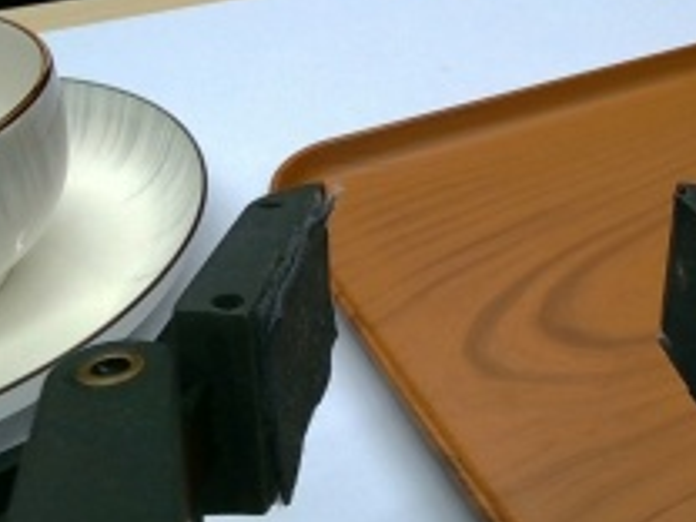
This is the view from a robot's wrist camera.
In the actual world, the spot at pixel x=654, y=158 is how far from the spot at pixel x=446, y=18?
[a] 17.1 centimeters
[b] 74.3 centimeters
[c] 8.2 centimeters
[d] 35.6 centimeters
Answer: [a] 17.1 centimeters
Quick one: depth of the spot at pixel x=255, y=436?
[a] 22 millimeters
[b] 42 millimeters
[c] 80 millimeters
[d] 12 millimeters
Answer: [c] 80 millimeters
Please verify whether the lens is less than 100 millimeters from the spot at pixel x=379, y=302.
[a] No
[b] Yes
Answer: [a] No
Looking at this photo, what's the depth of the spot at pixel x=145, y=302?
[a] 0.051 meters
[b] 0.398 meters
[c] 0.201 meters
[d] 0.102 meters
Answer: [c] 0.201 meters
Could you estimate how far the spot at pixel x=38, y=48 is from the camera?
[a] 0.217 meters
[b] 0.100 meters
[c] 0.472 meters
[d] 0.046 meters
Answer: [a] 0.217 meters
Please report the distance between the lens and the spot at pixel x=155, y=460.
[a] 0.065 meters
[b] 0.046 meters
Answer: [a] 0.065 meters
